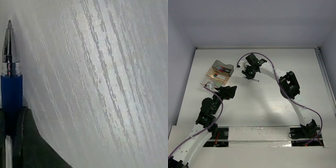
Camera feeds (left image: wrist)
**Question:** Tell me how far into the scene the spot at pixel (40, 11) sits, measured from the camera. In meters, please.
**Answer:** 0.135

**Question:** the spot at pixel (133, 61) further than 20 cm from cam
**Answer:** no

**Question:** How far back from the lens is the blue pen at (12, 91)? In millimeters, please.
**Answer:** 136

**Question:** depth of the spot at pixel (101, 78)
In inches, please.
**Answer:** 5.9

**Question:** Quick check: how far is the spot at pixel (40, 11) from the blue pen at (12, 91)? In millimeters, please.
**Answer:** 39

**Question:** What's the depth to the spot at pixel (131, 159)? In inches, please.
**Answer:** 6.5

